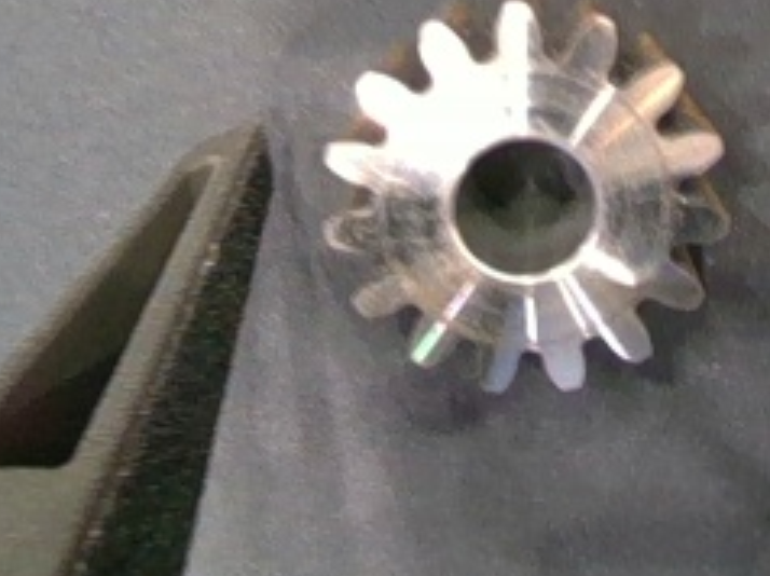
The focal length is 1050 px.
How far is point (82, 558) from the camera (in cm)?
7.0
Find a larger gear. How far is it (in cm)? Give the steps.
Position in the image: (535, 202)
Endpoints: (517, 1), (532, 350)
Size in the image = sqrt((532 - 517)^2 + (350 - 1)^2) = 349 px
Physical size: about 3.9 cm
Depth = focal length * physical size / size in the image = 1050 * 3.9 / 349 = 11.7 cm
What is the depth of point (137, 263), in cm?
9.8
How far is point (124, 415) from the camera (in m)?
0.08
